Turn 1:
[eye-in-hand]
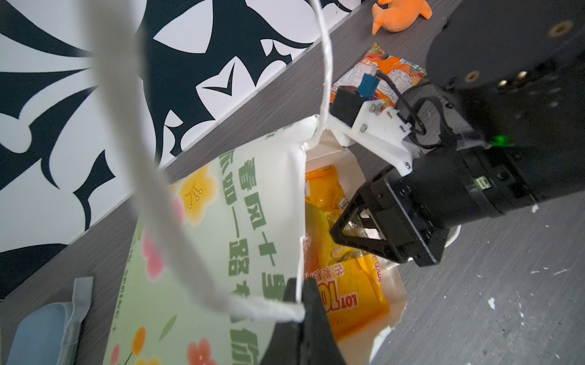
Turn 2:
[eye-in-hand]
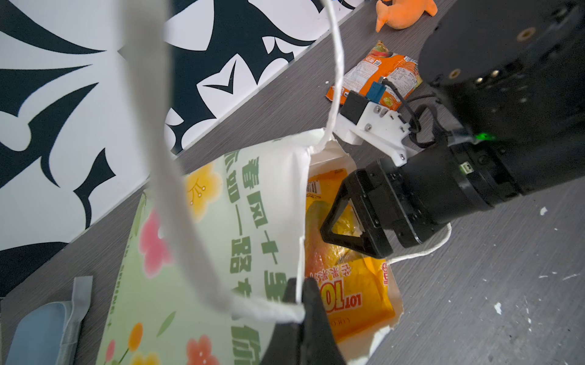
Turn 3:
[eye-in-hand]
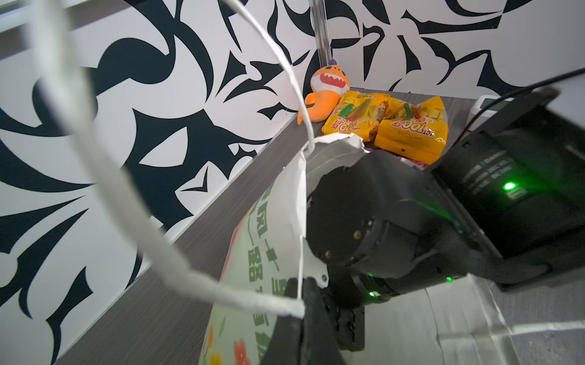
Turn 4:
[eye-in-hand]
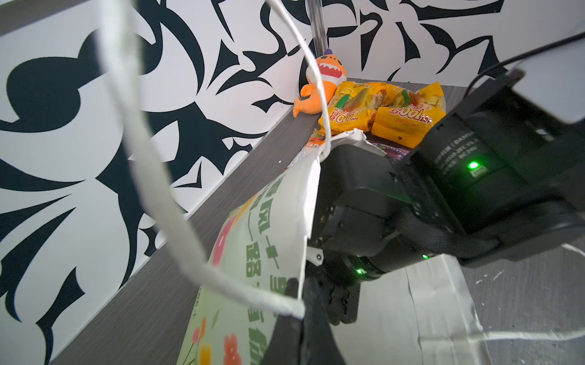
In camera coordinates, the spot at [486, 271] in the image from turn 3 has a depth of 0.12 m.
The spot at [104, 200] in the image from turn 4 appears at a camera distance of 0.39 m.
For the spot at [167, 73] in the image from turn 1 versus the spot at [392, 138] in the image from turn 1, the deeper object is the spot at [167, 73] in the image from turn 1.
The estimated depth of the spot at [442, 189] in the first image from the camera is 0.14 m.
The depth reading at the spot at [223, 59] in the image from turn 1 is 0.42 m.
